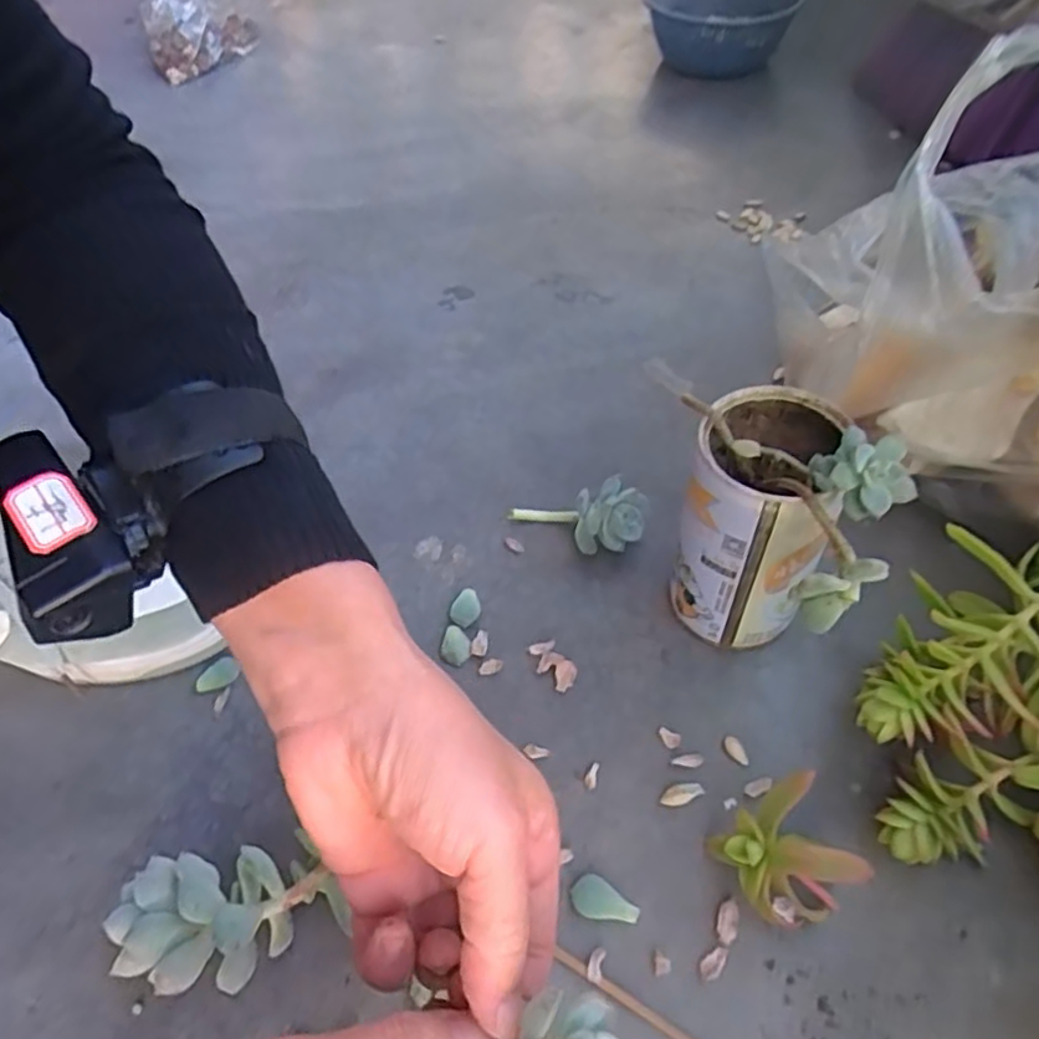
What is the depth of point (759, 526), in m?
0.326
